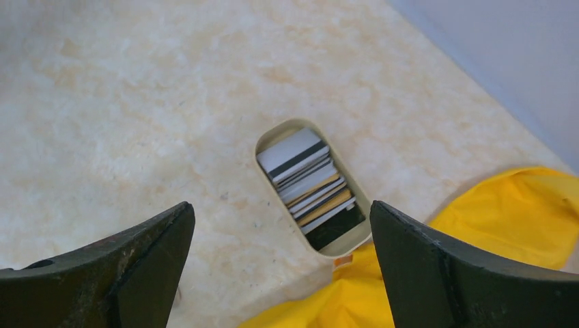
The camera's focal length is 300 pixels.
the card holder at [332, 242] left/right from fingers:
62 millimetres right
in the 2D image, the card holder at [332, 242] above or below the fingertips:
below
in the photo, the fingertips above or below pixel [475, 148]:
below
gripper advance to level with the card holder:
95 millimetres
